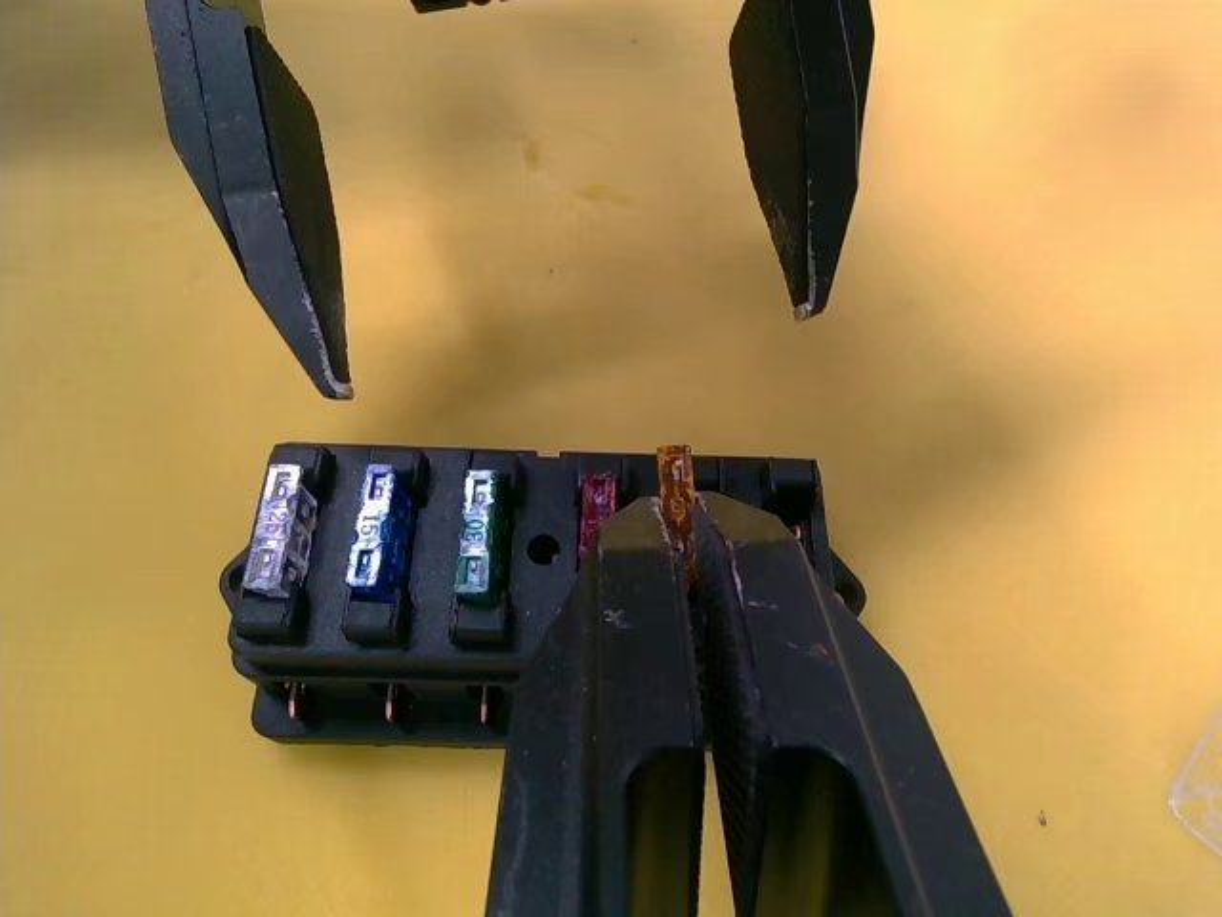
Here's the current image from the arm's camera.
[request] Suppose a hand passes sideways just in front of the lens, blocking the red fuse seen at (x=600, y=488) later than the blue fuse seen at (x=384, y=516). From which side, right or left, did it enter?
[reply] left
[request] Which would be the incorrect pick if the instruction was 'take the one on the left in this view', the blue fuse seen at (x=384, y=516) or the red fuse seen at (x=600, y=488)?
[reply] the red fuse
